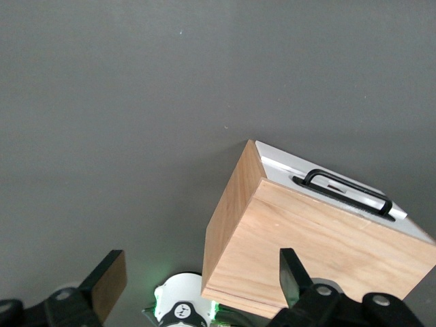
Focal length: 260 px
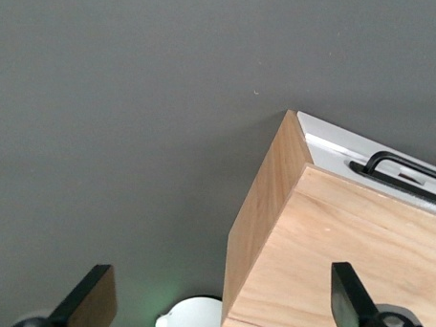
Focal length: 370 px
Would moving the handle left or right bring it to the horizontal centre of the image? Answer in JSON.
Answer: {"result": "left"}
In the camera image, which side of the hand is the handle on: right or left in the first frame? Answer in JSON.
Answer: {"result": "right"}
